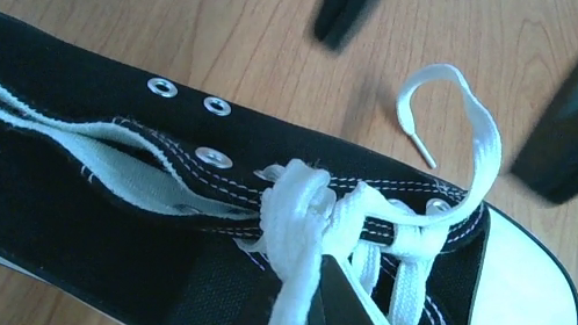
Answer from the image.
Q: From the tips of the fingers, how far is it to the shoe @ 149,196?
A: 40 millimeters
